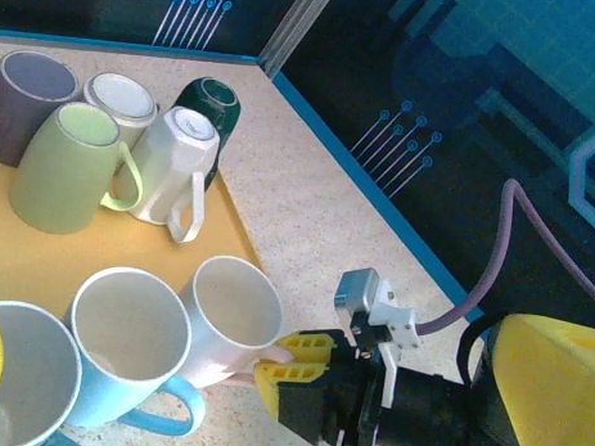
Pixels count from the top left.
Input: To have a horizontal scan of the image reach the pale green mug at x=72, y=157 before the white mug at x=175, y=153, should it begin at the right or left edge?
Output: left
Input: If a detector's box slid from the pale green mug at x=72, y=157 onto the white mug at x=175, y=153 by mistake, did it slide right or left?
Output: right
